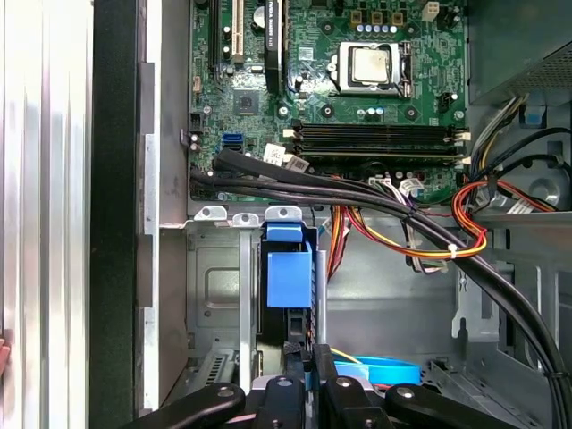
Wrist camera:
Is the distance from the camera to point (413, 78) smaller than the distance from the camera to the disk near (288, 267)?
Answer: no
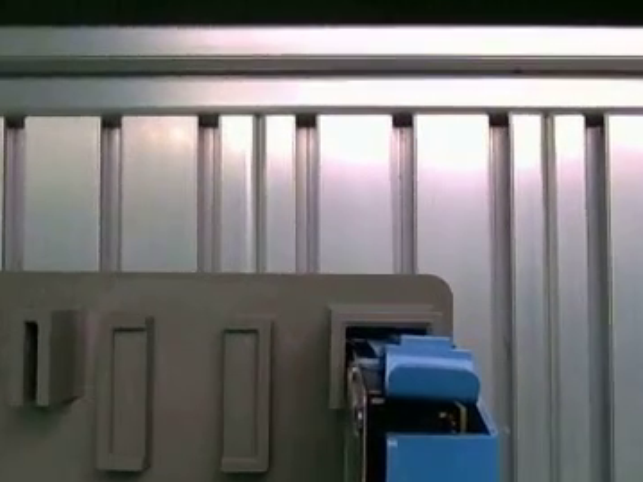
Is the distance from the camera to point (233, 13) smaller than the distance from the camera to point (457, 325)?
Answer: no
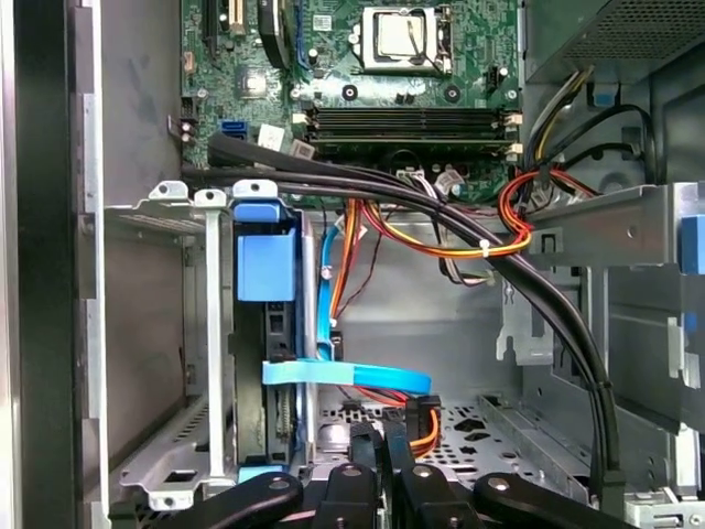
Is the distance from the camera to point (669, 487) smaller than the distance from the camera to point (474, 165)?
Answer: yes
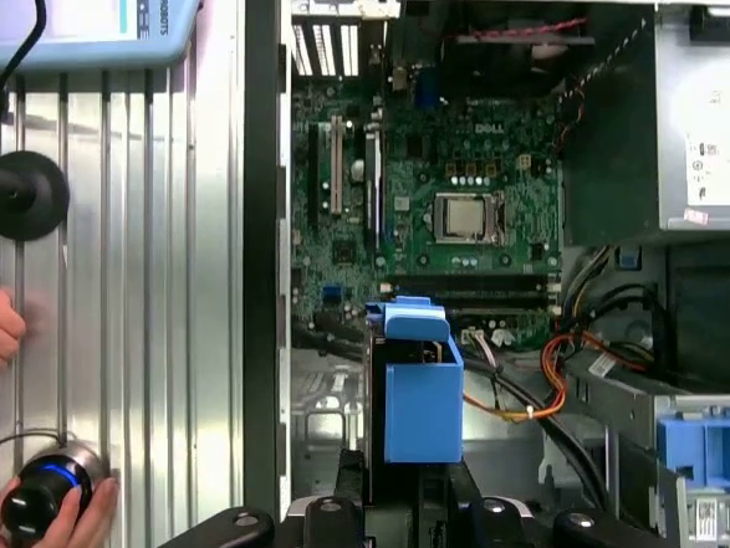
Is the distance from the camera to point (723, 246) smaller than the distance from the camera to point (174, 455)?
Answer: yes
